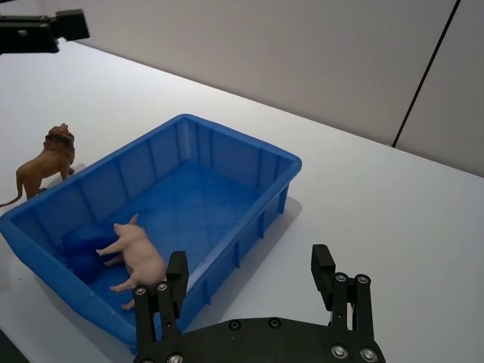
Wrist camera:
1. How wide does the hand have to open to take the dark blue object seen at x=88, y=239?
~0.026 m
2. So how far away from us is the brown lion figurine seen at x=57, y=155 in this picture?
~0.362 m
